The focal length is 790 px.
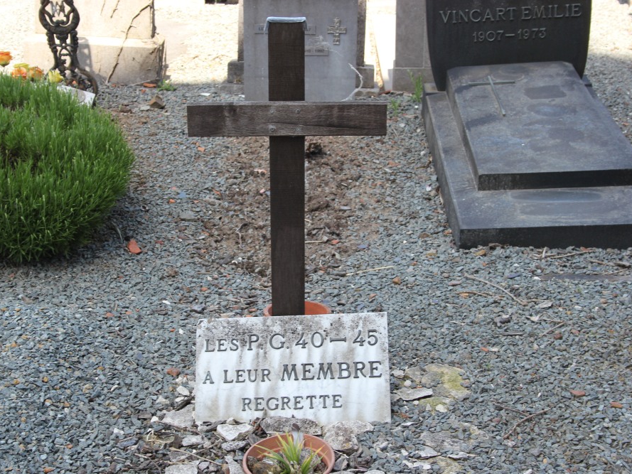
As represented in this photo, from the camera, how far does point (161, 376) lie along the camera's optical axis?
327cm

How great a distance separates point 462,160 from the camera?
525 cm

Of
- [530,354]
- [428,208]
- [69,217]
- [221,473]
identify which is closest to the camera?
[221,473]

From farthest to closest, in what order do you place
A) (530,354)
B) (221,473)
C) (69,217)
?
(69,217), (530,354), (221,473)

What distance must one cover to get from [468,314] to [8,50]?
21.7 ft

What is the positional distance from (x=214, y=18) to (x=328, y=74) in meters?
3.56

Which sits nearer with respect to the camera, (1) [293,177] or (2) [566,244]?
(1) [293,177]

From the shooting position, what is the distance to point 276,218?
3.02 meters

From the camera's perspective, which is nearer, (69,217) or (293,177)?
(293,177)

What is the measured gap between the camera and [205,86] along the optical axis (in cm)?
736

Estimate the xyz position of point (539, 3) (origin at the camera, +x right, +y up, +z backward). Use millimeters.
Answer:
(1650, 1719, -5847)

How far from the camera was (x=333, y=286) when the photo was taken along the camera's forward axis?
426 cm

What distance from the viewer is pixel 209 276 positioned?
439 cm

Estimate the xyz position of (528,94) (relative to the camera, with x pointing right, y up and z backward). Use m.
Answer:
(1.49, 1.00, -5.58)

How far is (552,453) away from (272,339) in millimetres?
1074

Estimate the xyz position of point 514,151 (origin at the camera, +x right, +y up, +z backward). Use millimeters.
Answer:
(1254, 539, -5013)

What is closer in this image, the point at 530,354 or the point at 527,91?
the point at 530,354

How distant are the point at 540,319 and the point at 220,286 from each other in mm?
1669

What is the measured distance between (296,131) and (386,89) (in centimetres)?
449

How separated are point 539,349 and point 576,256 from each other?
1.18 m

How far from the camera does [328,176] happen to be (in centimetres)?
567

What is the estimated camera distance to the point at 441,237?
4.79 m

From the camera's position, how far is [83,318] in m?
3.66
